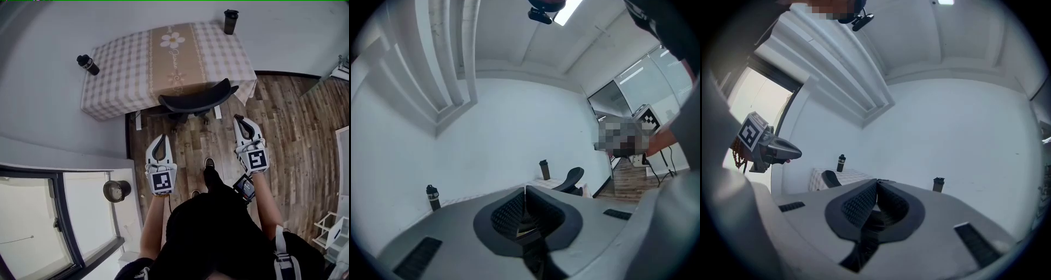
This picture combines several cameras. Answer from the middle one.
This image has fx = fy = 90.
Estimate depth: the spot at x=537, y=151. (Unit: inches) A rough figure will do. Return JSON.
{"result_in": 48}
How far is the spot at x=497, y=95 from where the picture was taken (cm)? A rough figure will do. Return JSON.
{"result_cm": 127}
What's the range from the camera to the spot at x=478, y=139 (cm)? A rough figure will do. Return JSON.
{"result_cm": 100}
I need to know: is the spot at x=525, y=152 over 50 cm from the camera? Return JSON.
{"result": true}
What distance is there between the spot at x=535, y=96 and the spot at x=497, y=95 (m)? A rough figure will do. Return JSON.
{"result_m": 0.67}
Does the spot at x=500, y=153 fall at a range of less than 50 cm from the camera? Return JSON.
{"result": false}
